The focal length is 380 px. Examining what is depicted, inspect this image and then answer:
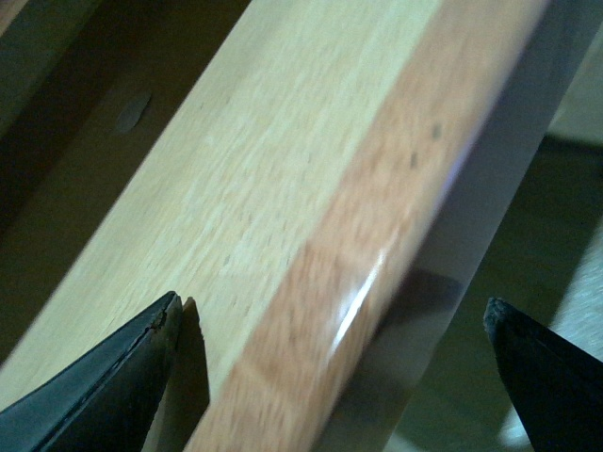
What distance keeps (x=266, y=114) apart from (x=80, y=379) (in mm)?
89

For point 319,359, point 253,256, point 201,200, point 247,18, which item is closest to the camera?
point 319,359

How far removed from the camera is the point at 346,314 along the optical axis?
68 millimetres

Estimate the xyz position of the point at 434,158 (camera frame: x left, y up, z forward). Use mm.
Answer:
(-25, 14, 71)

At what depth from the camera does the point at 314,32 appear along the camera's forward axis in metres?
0.125

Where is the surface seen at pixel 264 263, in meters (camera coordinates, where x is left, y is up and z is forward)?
(0.010, -0.008, 0.098)

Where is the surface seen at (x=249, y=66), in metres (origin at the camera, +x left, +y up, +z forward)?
(0.019, 0.060, 0.137)

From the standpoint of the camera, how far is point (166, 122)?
6.50 inches

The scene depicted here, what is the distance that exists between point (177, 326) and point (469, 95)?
0.279 ft

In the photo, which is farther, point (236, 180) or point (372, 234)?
point (236, 180)

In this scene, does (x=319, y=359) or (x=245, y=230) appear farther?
(x=245, y=230)

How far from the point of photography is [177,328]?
0.096 metres

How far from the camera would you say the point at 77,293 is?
0.472ft

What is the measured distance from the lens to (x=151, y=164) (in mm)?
148

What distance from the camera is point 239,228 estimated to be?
0.108 m

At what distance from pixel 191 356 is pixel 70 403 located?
1.50 inches

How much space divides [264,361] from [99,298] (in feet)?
0.298

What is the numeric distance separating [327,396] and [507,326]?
5.5 centimetres

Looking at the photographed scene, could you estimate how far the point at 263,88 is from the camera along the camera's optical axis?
0.127m

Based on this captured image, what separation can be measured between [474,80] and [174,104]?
132 mm

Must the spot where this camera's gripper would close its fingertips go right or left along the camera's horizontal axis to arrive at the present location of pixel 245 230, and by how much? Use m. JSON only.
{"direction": "left", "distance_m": 0.025}

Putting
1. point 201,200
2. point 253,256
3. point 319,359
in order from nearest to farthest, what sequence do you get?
1. point 319,359
2. point 253,256
3. point 201,200

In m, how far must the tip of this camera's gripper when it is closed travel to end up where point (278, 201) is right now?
0.033

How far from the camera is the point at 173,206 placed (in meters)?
0.130

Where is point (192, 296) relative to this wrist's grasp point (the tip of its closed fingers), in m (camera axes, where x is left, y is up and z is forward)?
(0.040, 0.003, 0.006)

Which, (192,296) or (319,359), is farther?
(192,296)

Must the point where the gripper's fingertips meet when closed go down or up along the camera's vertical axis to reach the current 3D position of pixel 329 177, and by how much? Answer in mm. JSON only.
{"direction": "up", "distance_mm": 35}
